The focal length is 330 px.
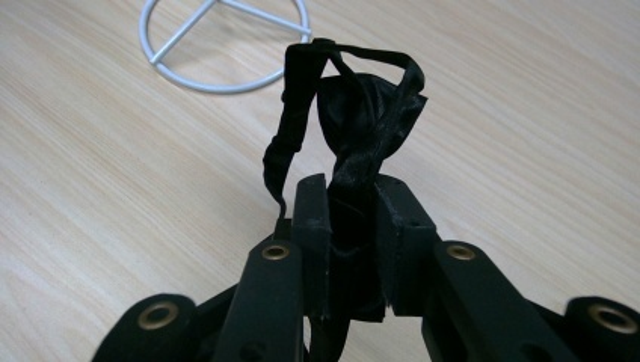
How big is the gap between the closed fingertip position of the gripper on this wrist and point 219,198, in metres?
0.129

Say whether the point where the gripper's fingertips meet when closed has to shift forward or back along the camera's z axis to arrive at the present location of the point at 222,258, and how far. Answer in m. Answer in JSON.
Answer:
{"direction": "forward", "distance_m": 0.091}

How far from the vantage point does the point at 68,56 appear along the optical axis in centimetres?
24.7

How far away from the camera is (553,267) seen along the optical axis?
0.728 ft

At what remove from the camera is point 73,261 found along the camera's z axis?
19.5 centimetres

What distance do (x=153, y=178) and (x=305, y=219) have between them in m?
0.177

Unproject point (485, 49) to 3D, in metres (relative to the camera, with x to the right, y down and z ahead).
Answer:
(0.146, -0.116, 0.288)

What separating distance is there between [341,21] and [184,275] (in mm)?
235

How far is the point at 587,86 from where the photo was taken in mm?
284

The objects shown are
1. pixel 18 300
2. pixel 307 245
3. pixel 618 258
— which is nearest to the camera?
pixel 307 245

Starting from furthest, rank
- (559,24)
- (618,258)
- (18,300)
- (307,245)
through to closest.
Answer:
(559,24) → (618,258) → (18,300) → (307,245)

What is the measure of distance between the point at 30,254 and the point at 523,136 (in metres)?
0.349

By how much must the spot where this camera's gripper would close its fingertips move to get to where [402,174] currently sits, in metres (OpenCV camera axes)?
(0.051, -0.011, 0.124)

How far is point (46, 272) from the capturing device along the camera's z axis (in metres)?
0.192

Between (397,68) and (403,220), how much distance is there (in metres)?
0.223

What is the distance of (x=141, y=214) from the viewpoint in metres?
0.209

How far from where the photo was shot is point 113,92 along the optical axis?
0.239m

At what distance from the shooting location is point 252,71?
25.6cm

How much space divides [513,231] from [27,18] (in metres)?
0.400

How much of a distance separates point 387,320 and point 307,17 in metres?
0.242

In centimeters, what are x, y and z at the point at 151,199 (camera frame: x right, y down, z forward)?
(-10.9, 1.3, 21.3)

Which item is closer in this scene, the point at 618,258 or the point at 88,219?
the point at 88,219

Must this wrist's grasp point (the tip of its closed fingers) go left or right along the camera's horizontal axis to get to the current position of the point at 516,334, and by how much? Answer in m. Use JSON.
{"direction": "right", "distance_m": 0.021}

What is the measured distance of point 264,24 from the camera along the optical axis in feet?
0.896

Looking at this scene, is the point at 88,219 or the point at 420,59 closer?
the point at 88,219

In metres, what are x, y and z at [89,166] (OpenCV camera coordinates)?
(-0.154, -0.009, 0.218)
